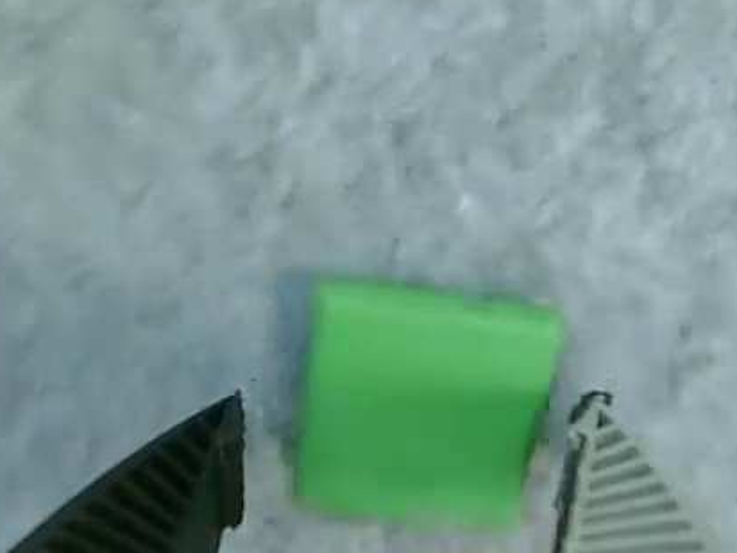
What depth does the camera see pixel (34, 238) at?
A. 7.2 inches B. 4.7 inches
B. 4.7 inches
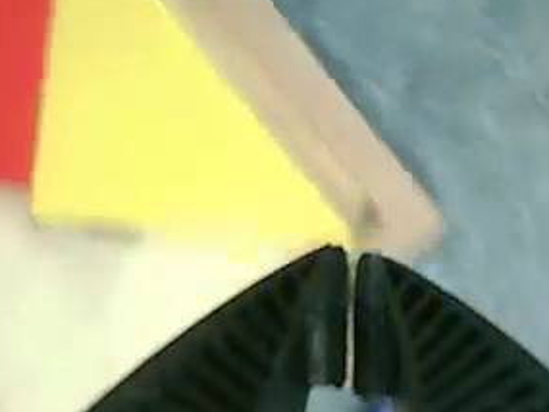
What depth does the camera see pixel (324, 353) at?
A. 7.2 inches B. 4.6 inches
B. 4.6 inches
